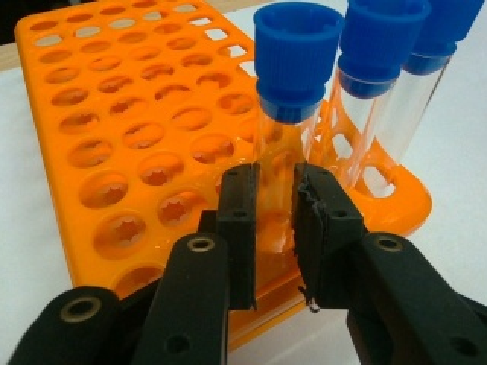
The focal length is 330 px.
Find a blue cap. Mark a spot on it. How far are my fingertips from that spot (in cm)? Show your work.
Where the fingertips would meet: at (271, 204), depth ≈ 11.4 cm
Blue cap: at (299, 26), depth ≈ 5.6 cm
Forward = object depth - fingertip depth = 5.6 - 11.4 = -5.8 cm
Right of the fingertips ≈ 0.0 cm
Down from the fingertips ≈ -3.4 cm
Distance = √(forward² + right² + down²) = √((-5.8)² + 0.0² + (-3.4)²) = 6.7 cm
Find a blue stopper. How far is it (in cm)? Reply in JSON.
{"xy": [451, 19], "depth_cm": 7.3}
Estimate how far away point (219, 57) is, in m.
0.18
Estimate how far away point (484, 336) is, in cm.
4.7
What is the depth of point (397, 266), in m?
0.06
